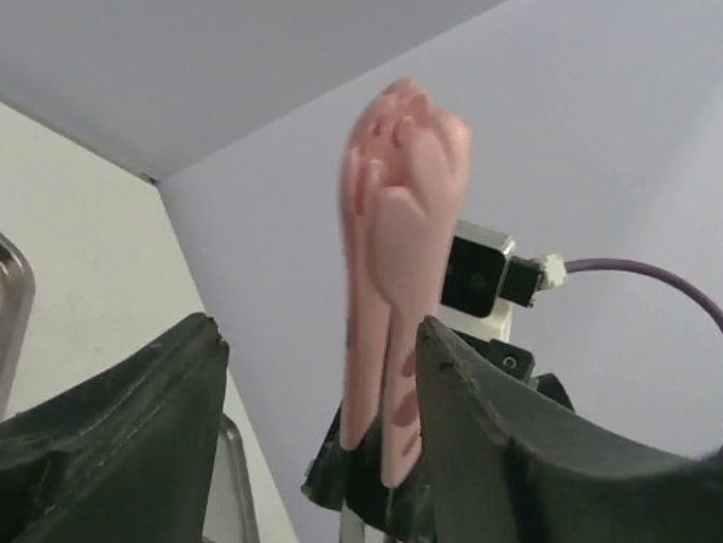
Can you tell how far the spot at (251, 208) is from the camera (metres)?
Answer:
~0.986 m
depth of the spot at (713, 379)
Measure in metres.
Answer:
~0.813 m
For the spot at (702, 145) and the spot at (469, 529), which is farther from the camera?
Answer:
The spot at (702, 145)
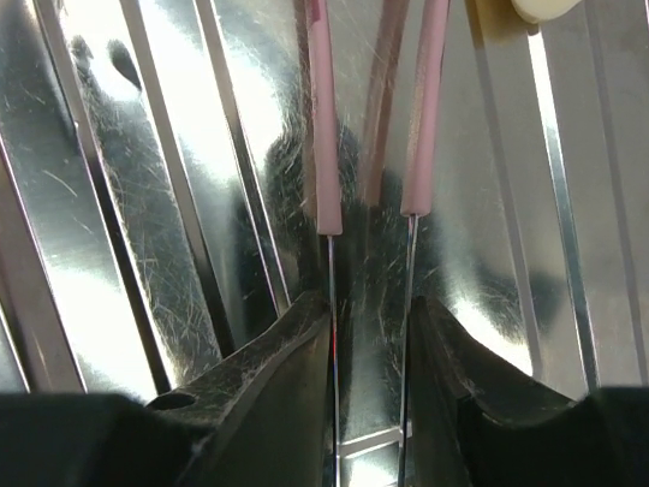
Can you tell how far the spot at (261, 41) is from the camera (metres)?
Answer:
~0.167 m
depth of the spot at (504, 182)
Measure in metres.
Answer:
~0.180 m
For the spot at (63, 43) and the spot at (190, 453), which is farther from the camera?
Answer:
The spot at (63, 43)
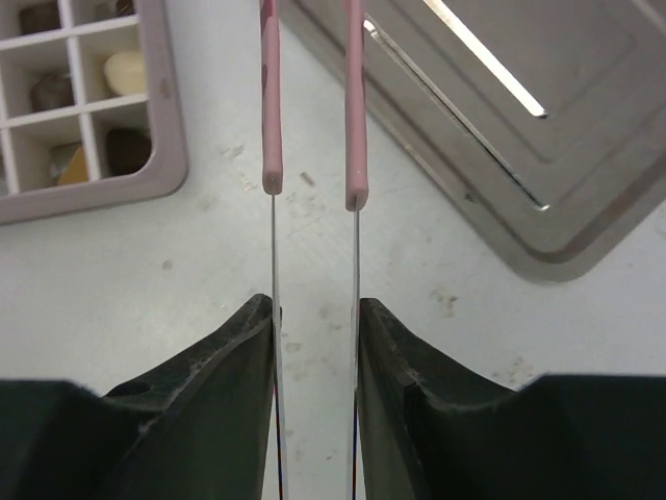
Can you tell how far the spot at (588, 361) is from the camera (metres)?
Answer:
~0.302 m
depth of the spot at (632, 57)
Measure in metres.
Answer:
~0.314 m
For the spot at (379, 400) and the spot at (431, 307), which is farther from the camera?
Answer:
The spot at (431, 307)
